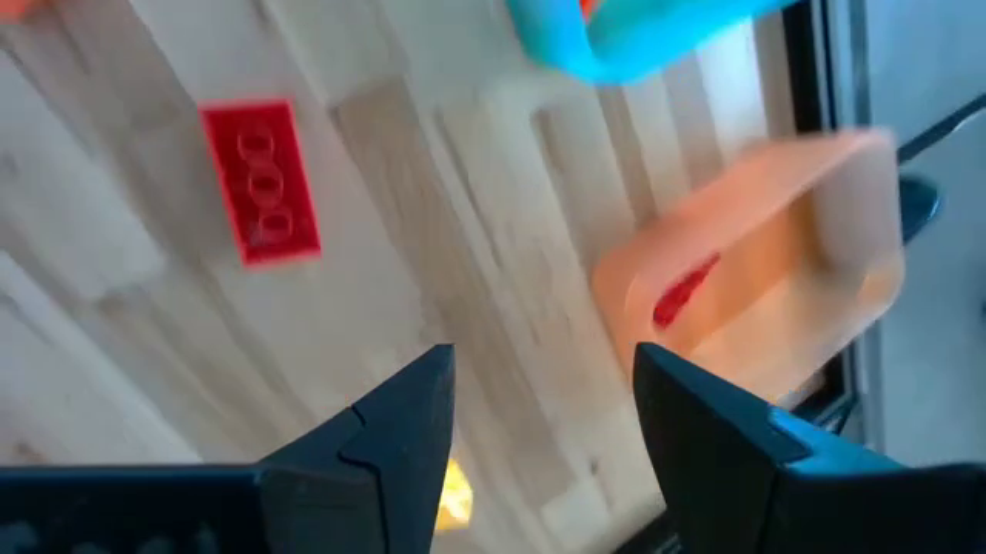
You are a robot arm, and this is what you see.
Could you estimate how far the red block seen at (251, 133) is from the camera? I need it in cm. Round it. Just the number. 19
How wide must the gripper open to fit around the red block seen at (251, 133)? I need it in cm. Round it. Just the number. 3
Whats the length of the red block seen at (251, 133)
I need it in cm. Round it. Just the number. 6
